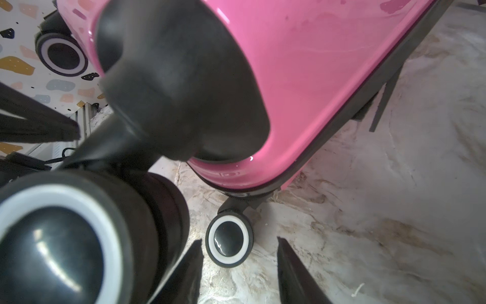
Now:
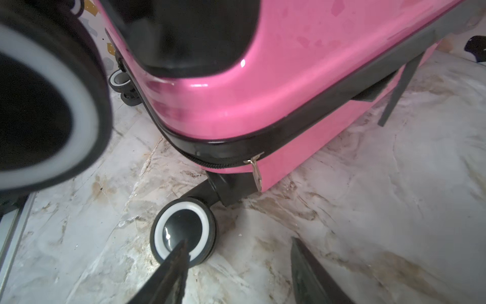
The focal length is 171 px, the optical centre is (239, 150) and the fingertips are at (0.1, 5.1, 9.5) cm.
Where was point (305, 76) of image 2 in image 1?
[311, 126]
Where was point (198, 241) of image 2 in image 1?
[242, 244]
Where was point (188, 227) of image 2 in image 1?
[232, 235]
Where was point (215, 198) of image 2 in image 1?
[245, 205]
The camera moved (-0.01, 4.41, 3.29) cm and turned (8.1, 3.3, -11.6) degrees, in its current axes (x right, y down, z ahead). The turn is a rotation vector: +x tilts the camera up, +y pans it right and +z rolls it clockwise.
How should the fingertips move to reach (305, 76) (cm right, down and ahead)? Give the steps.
Match in image 1: (311, 126)
Lens distortion: small
Corrected for the turn = (311, 126) rotated by (-8.1, -3.3, 11.6) degrees = (300, 164)
Parallax in y = 164 - 76 = 88 px
Pixels from centre = 164 - 150 = 14 px
Depth = (focal length · move down - pixels from centre · move ahead) / parallax = (171 · 4.41 - 14 · 3.29) / 88 = (754.11 - 46.06) / 88 = 708.05 / 88 = 8.0 cm
Right of the camera ≈ 3.1 cm
Down from the camera ≈ -3.3 cm
From the fingertips = (right, down, depth) - fingertips = (3.1, -3.3, 8.0) - (0.1, 5.1, 9.5) = (3.0, -8.4, -1.5) cm
Between the fingers? no
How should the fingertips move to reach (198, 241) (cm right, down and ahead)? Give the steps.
Match in image 1: (242, 244)
Lens distortion: small, but non-square pixels can throw off triangulation
Depth by eye ≈ 13.7 cm
Right of the camera ≈ -3.3 cm
Down from the camera ≈ 6.8 cm
From the fingertips = (right, down, depth) - fingertips = (-3.3, 6.8, 13.7) - (0.1, 5.1, 9.5) = (-3.4, 1.7, 4.2) cm
Between the fingers? no
